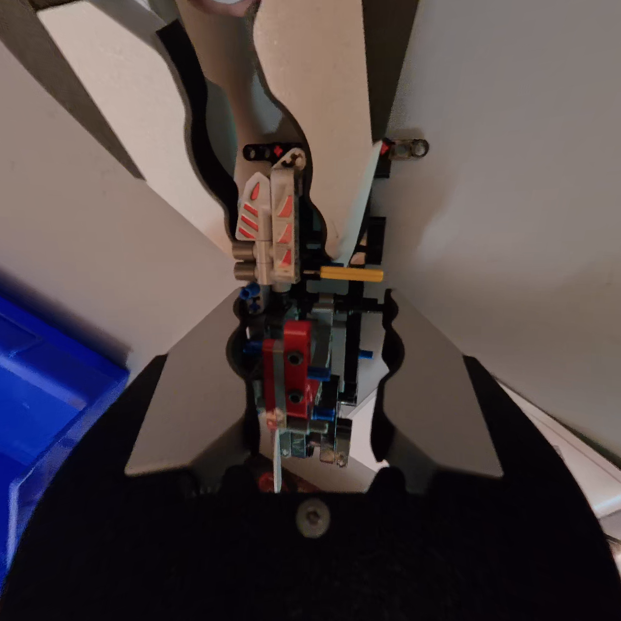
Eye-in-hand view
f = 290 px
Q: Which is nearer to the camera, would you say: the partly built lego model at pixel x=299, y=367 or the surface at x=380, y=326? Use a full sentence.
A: Of the two, the partly built lego model at pixel x=299, y=367 and the surface at x=380, y=326, the one nearest the camera is the partly built lego model at pixel x=299, y=367.
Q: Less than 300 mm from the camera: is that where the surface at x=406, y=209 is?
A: yes
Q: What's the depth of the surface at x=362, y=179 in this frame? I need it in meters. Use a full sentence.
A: From where the picture was taken, the surface at x=362, y=179 is about 0.093 m away.
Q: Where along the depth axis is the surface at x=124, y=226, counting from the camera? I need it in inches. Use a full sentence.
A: Seen from the camera, the surface at x=124, y=226 lies at a depth of 7.7 in.
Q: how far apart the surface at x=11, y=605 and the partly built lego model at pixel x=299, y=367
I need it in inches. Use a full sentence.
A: The real-world distance between the surface at x=11, y=605 and the partly built lego model at pixel x=299, y=367 is approximately 3.0 in.
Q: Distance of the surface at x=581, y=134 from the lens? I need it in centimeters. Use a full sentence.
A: The estimated depth of the surface at x=581, y=134 from the camera is 12.7 cm.
